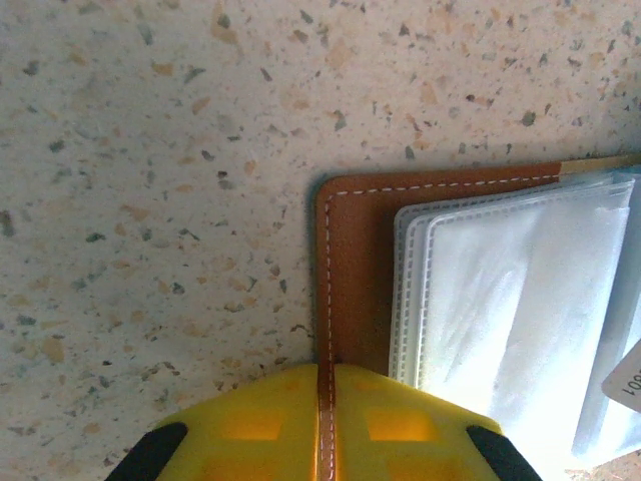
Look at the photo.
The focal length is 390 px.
Is the pale credit card at pixel (622,386) less than 20 centimetres away from the gripper tips or not? Yes.
